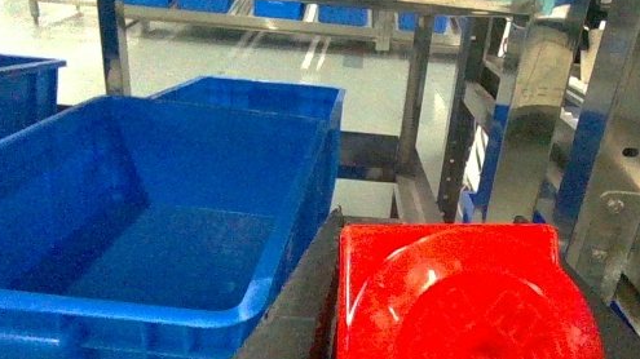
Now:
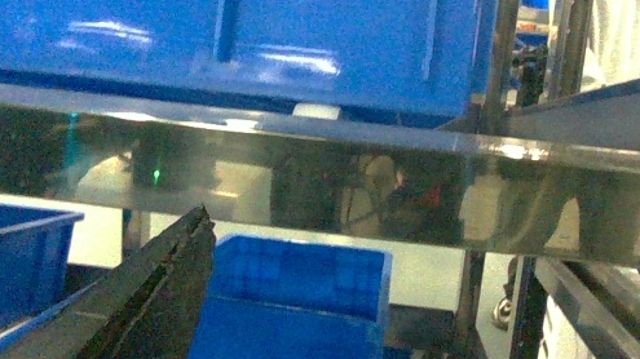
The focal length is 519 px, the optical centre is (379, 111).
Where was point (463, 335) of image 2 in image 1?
[405, 153]
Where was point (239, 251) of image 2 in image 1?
[211, 89]
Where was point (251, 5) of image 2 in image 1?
out of view
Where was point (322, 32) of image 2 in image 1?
out of view
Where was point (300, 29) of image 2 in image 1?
out of view
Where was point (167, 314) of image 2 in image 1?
on the gripper
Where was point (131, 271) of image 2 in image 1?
on the gripper
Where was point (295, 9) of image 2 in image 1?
out of view
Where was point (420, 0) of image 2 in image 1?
out of view
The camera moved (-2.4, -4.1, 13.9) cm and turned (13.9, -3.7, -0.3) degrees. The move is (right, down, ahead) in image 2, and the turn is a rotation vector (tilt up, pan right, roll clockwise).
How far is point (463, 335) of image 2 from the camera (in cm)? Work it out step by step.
Match in image 1: (405, 153)
Lens distortion: small
Corrected for the turn = (405, 153) rotated by (-13.9, 3.7, 0.3) degrees = (441, 286)
Parallax in y = 286 - 335 = -49 px
Pixels from centre = 286 - 111 = 175 px
Depth = (focal length * move down - pixels from centre * move ahead) / parallax = (519 * (-4.1) - 175 * 13.9) / (-49) = (-2127.9 - 2432.5) / (-49) = -4560.4 / (-49) = 93.1 cm
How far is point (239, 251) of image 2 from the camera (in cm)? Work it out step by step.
Match in image 1: (211, 89)
Lens distortion: small
Corrected for the turn = (211, 89) rotated by (-13.9, 3.7, 0.3) degrees = (244, 215)
Parallax in y = 215 - 251 = -36 px
Pixels from centre = 215 - 111 = 104 px
Depth = (focal length * move down - pixels from centre * move ahead) / parallax = (519 * (-4.1) - 104 * 13.9) / (-36) = (-2127.9 - 1445.6) / (-36) = -3573.5 / (-36) = 99.3 cm
